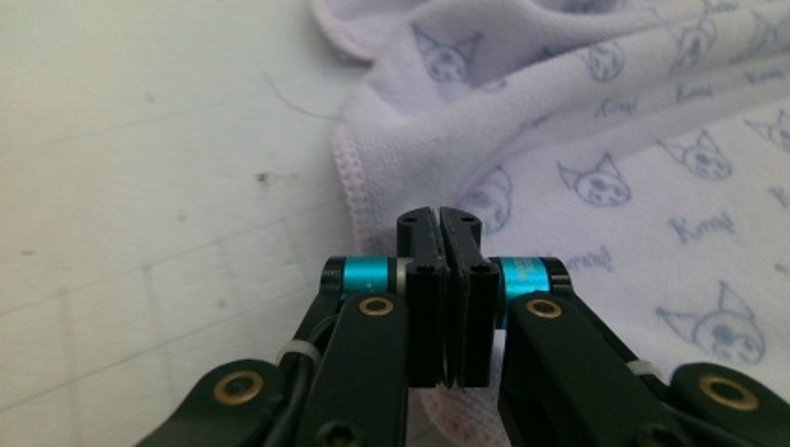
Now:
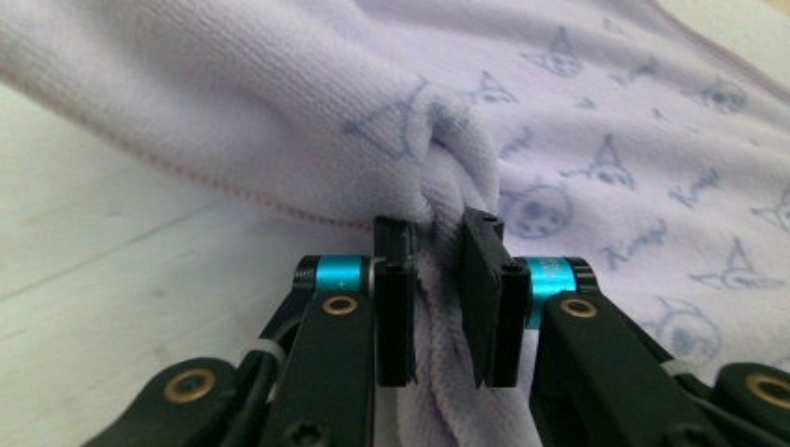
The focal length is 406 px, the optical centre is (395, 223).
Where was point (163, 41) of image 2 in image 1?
out of view
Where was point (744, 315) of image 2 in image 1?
out of view
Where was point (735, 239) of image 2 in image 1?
out of view
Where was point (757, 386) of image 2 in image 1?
on the gripper
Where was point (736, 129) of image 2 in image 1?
out of view
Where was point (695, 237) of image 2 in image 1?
out of view
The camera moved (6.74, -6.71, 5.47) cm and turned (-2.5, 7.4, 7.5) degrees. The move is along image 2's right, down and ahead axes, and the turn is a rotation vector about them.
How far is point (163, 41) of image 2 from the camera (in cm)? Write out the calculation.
Match in image 1: out of view, so can't triangulate
Estimated depth ≈ 7.5 cm
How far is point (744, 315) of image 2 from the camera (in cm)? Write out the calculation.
Match in image 1: out of view, so can't triangulate
Estimated depth ≈ 11.5 cm
